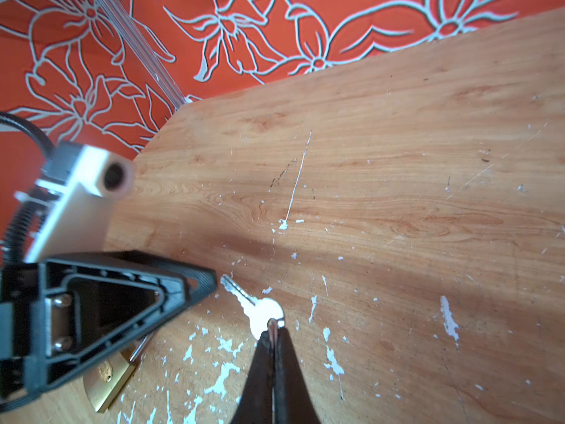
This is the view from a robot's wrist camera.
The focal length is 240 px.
Tell me how far it is between the spot at (94,58) and the spot at (518,158). (Unit: centimeters) Number only. -> 87.1
Find the distance between the spot at (222,340) and the spot at (441,265). (Unit: centimeters) Number only. -> 21.1
Okay, the spot at (75,353) versus the spot at (94,58): which one's closer to the camera? -> spot at (75,353)
Is the spot at (94,225) nearer to the camera than the spot at (518,158), or the other way round? -> spot at (94,225)
Checking: how far is the spot at (441,265) from my camera right now? (Unit: centimeters) Number only. -> 20.1
Depth estimate for the spot at (150,122), please. (Unit: centimeters) Number only. -> 73.3
